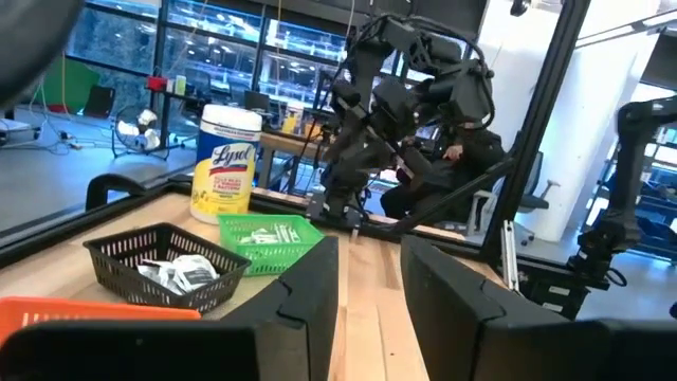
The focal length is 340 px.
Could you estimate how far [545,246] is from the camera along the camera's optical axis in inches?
148.53

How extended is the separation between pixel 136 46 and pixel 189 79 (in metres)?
0.763

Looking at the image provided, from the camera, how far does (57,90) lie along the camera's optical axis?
4.074 m

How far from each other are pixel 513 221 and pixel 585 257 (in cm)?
20.6

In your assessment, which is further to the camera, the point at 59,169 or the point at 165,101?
the point at 165,101

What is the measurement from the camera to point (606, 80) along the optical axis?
3.652 meters

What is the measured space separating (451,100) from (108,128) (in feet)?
16.145

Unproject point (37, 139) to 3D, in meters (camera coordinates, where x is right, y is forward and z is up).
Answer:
(-3.207, 3.585, 0.578)

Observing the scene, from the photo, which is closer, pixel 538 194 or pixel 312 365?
pixel 312 365

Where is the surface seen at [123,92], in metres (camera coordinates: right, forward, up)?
(-2.716, 4.240, 1.264)

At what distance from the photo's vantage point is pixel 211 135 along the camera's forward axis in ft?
2.007

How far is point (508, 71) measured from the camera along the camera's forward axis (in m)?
3.975

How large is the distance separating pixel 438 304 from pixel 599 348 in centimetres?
4.2

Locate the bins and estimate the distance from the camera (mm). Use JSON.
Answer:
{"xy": [277, 254], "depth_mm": 514}

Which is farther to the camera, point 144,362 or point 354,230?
point 354,230

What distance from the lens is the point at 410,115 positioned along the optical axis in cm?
46.8

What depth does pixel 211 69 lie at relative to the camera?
4.122 m

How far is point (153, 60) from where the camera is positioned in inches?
163.26
